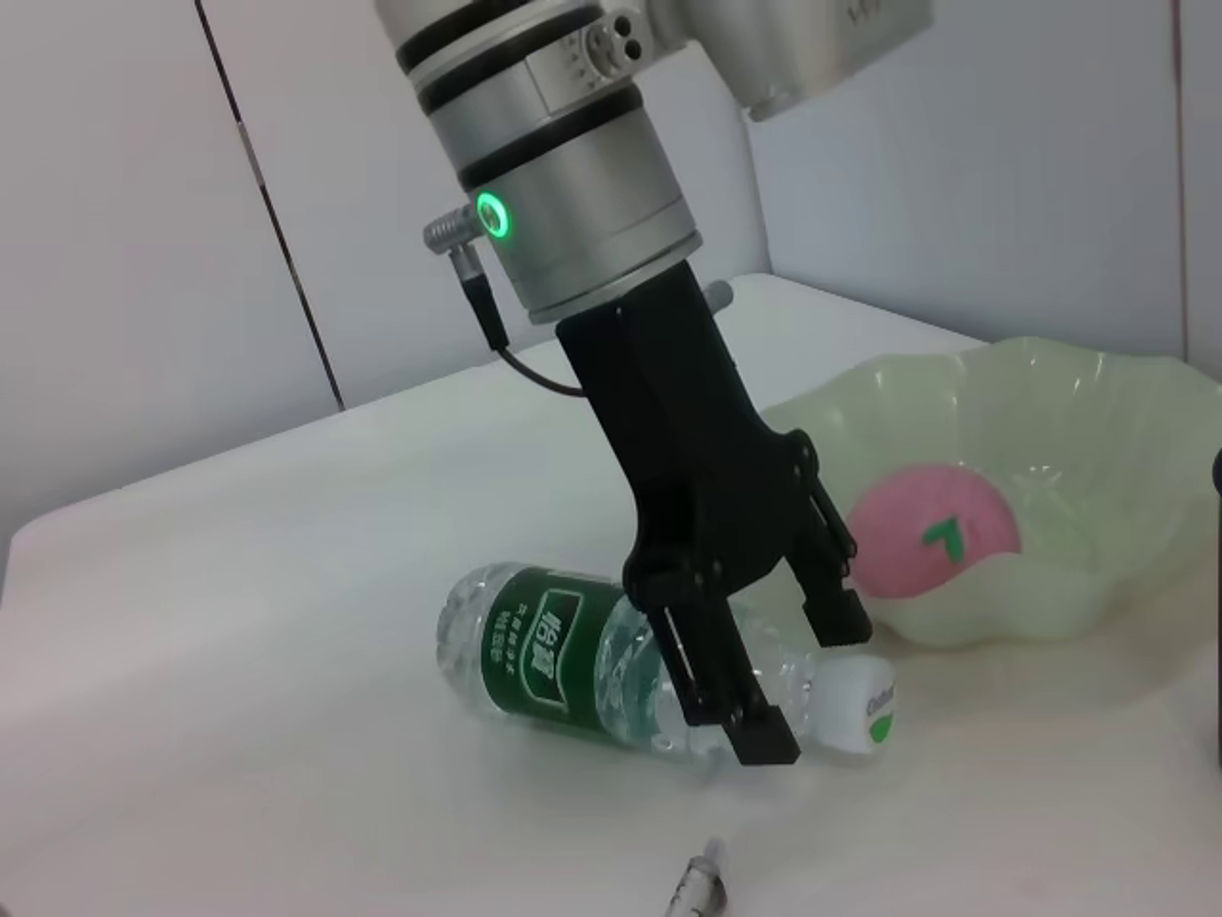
Prompt: If the bottle at column 545, row 644 and the white cap at column 850, row 686 exchange spots in this image, where does the white cap at column 850, row 686 sit relative to the bottle at column 545, row 644, right or left? Answer in JSON.
Response: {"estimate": "left"}

Prompt: To pass between the bottle at column 545, row 644 and the white cap at column 850, row 686 without going around either, which side of the bottle at column 545, row 644 should the fingers skim past, right or left? Answer in JSON.
Response: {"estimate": "right"}

Prompt: Hooking the pale green fruit plate at column 1096, row 444 and towing it rightward across the picture would take it which way, away from the centre or toward the centre? Answer in JSON.
Response: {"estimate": "away from the centre"}

